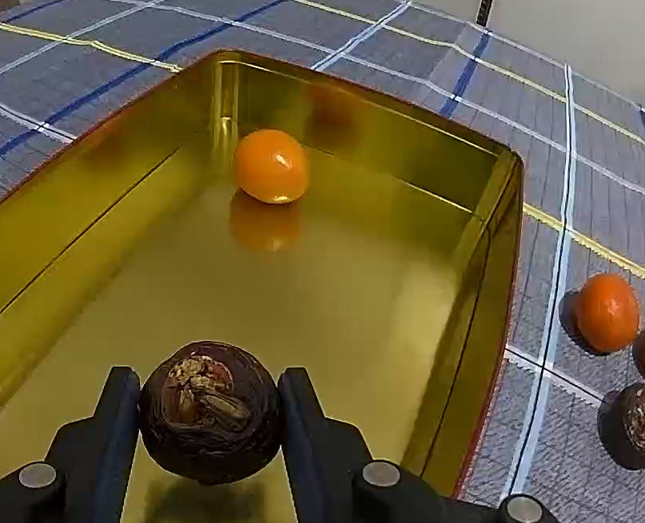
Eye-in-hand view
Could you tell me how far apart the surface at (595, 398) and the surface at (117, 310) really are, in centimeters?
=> roughly 22.2 cm
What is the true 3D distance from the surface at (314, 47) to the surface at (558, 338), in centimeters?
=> roughly 30.4 cm
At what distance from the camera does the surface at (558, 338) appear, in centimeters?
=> roughly 22.4 cm
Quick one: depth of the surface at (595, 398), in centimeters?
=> roughly 20.4 cm
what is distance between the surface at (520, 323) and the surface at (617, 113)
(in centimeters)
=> roughly 36.7 cm
